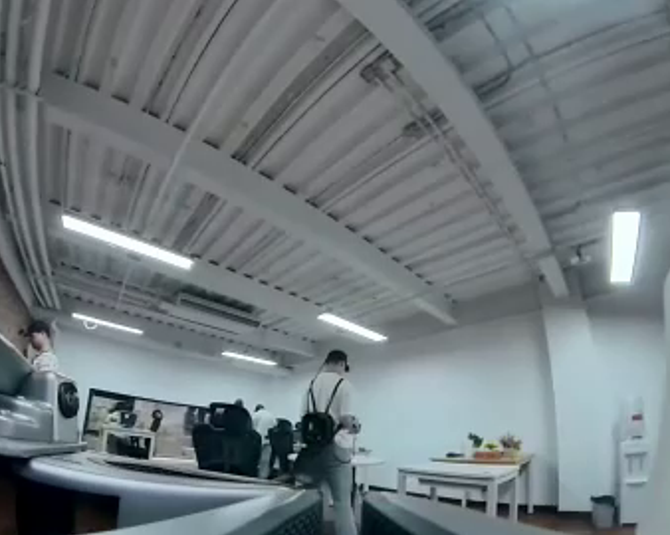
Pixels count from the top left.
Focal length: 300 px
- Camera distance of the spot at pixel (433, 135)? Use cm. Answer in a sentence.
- In this image, the depth of the spot at pixel (433, 135) is roughly 190 cm.
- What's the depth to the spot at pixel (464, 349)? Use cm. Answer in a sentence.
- The spot at pixel (464, 349) has a depth from the camera of 355 cm.
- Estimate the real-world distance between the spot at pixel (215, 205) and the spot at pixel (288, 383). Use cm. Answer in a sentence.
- In the real scene, the spot at pixel (215, 205) and the spot at pixel (288, 383) are separated by 360 cm, point to point.
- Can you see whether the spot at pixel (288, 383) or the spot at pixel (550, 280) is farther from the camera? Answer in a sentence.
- Comparing the spot at pixel (550, 280) and the spot at pixel (288, 383), the more distant object is the spot at pixel (288, 383).
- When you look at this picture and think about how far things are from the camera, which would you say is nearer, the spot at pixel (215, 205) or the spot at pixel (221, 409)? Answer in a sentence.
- Looking at the spot at pixel (215, 205) and the spot at pixel (221, 409), what sits nearer the lens is the spot at pixel (221, 409).
